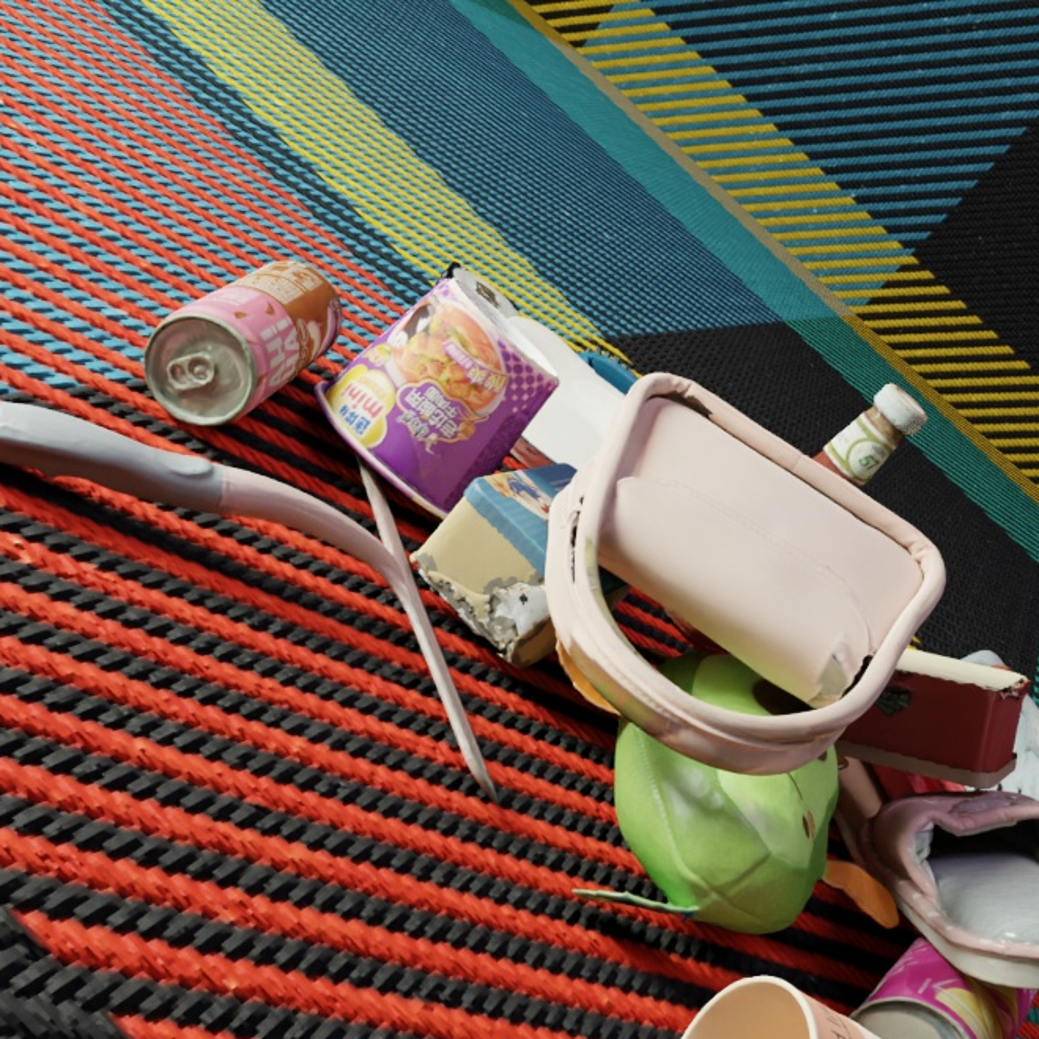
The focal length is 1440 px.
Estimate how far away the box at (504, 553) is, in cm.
78.9
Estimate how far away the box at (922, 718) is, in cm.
86.3
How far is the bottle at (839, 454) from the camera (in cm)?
92.0
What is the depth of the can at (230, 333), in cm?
74.2
